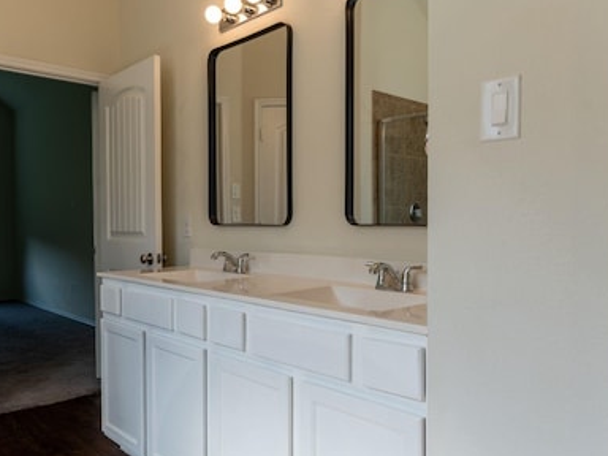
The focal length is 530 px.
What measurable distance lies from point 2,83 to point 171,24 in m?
4.17

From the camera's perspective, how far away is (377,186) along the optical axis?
1.96 m

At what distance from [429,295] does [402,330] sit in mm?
162

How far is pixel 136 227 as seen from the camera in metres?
2.97

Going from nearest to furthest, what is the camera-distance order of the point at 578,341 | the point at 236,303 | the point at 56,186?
the point at 578,341 → the point at 236,303 → the point at 56,186

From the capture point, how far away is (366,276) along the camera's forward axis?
1.98 metres

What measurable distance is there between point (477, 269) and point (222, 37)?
2043 mm

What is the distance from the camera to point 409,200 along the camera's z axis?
6.13 feet

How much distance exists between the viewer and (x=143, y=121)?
2855 mm

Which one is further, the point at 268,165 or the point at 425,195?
the point at 268,165

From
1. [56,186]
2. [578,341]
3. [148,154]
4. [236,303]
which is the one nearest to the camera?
[578,341]

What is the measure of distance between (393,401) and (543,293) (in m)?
0.50

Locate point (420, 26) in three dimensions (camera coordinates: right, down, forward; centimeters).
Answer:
(39, -68, 182)

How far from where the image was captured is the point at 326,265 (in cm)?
212

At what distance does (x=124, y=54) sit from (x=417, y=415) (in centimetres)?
304

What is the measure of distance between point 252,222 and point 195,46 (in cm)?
105

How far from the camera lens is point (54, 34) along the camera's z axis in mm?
3117

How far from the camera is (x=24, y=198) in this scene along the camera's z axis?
648 centimetres

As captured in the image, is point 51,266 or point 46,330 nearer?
point 46,330

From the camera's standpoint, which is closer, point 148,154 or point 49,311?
point 148,154

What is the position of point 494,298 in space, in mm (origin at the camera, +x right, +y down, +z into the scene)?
(355, 132, 1004)

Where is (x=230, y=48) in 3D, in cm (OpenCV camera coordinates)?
(-36, -88, 257)

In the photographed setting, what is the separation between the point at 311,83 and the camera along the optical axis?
2.18m
